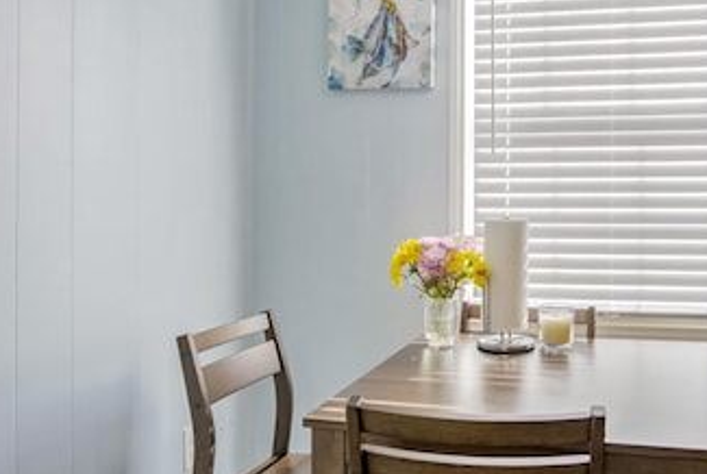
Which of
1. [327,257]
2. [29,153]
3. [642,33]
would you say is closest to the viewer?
[29,153]

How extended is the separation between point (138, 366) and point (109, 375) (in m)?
0.12

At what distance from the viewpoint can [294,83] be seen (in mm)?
2779

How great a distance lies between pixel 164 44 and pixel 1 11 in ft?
2.05

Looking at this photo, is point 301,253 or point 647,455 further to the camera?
point 301,253

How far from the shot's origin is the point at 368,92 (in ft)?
8.78

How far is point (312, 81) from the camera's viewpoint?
2.75m

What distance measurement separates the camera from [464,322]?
7.81 feet

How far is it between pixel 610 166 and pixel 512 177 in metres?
0.34

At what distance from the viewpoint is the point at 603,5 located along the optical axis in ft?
7.83

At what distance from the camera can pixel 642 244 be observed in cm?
239

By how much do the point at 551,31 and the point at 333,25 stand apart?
0.80 meters

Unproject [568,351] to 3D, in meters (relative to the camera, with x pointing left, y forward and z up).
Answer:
(-0.61, 2.04, -0.32)

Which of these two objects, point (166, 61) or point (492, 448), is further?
point (166, 61)

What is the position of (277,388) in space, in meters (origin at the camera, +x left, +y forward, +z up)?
(0.21, 2.22, -0.44)

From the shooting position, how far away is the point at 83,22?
2.00 metres

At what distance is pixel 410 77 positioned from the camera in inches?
102

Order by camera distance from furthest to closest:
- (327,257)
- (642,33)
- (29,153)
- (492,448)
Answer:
(327,257)
(642,33)
(29,153)
(492,448)

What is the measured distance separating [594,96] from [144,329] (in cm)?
163

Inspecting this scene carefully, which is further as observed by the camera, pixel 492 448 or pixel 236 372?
pixel 236 372

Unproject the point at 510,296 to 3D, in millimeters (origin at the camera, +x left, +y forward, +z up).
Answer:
(-439, 2003, -165)

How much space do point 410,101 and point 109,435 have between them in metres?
1.42

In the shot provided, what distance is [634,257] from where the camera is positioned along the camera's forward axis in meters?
2.40
